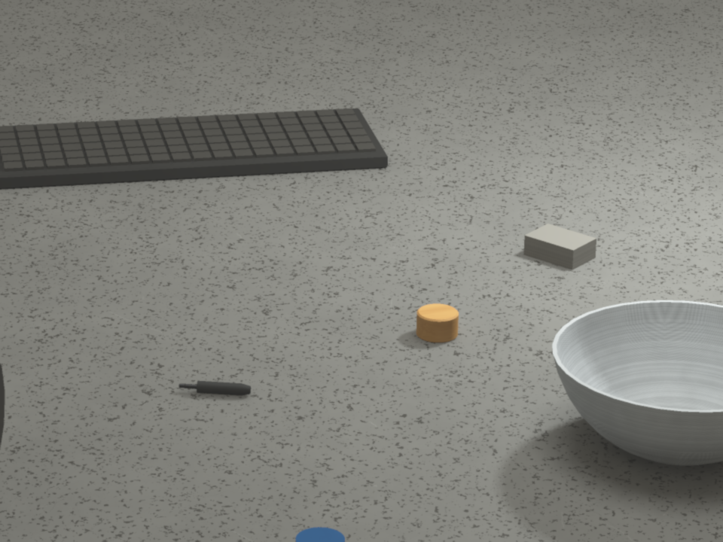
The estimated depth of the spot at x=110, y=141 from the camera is 247 cm.
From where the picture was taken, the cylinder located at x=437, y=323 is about 211 cm away.
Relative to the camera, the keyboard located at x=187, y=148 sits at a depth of 247 cm.
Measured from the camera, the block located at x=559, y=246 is 226 cm away.
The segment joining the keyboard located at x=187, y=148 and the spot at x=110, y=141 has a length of 7 cm.
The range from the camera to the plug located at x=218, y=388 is 202 cm.
